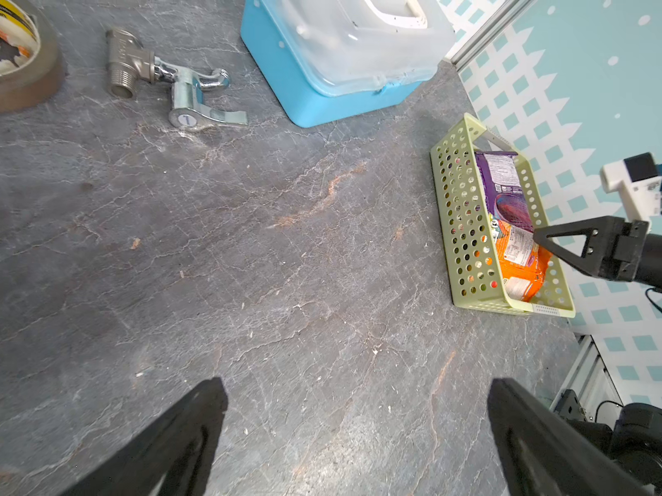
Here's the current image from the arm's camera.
Is the strip of image to the left of the metal valve at (134, 64) narrower than the strip to its right? yes
With x increasing toward the image's left edge, which of the tape roll at (26, 83) or the metal valve at (134, 64) has the larger x? the tape roll
